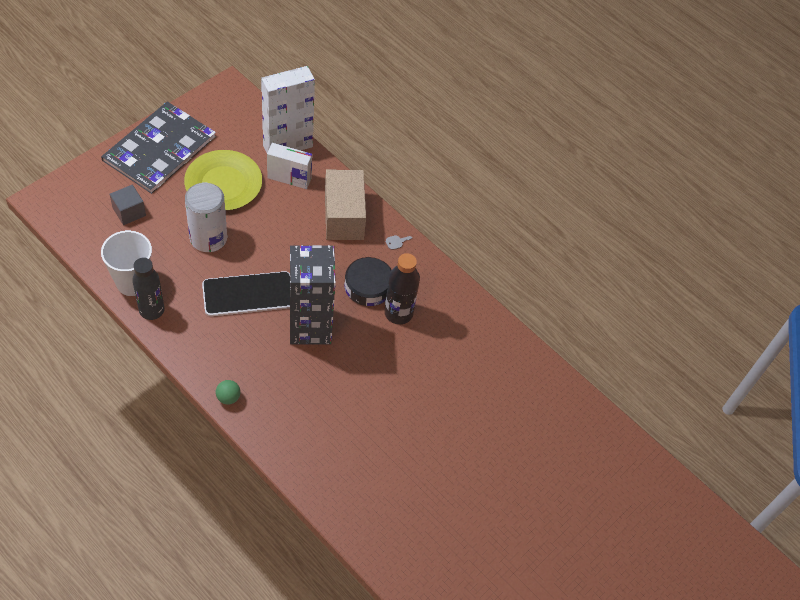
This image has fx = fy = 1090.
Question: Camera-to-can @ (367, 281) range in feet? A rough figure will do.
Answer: 6 ft.

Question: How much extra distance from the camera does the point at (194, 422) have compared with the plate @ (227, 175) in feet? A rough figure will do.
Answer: Just about 2 ft.

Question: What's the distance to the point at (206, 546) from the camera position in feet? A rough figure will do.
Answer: 8 ft, roughly.

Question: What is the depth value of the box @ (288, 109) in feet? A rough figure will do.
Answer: It's about 6 ft away.

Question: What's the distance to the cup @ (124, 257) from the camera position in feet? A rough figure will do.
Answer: The depth is 6 ft.

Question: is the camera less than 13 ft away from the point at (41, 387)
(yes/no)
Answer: yes

